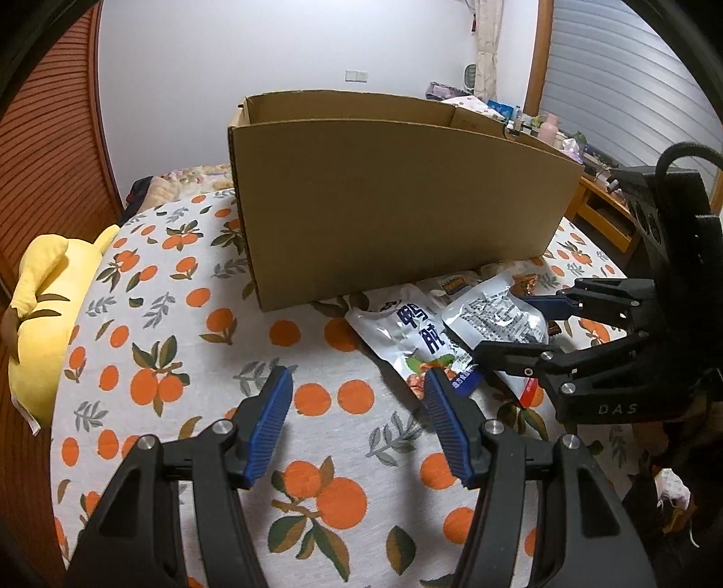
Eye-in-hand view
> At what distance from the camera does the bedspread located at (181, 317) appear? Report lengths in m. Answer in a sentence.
The bedspread located at (181, 317) is at a depth of 0.172 m.
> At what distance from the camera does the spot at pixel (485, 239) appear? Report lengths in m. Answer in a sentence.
The spot at pixel (485, 239) is at a depth of 0.211 m.
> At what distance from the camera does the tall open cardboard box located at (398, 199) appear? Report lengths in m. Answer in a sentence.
The tall open cardboard box located at (398, 199) is at a depth of 0.153 m.
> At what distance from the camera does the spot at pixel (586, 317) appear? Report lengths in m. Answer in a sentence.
The spot at pixel (586, 317) is at a depth of 0.150 m.
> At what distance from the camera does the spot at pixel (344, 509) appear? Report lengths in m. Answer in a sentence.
The spot at pixel (344, 509) is at a depth of 0.104 m.
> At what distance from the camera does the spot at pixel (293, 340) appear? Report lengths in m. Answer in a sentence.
The spot at pixel (293, 340) is at a depth of 0.170 m.
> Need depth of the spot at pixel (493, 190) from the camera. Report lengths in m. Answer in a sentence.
The camera sees the spot at pixel (493, 190) at a depth of 0.170 m.
